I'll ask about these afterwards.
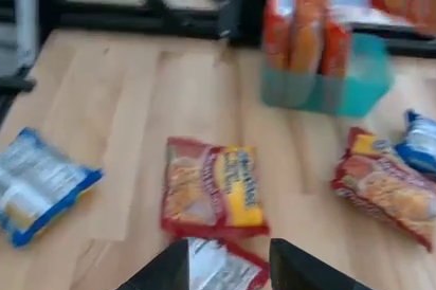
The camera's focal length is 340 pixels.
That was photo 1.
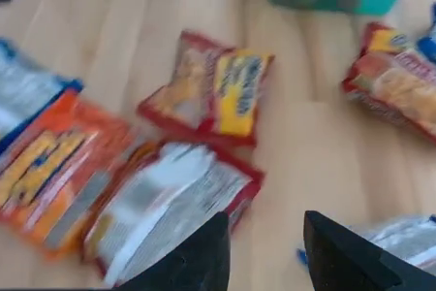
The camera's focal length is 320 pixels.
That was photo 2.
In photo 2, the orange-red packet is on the left.
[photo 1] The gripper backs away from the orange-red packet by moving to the left.
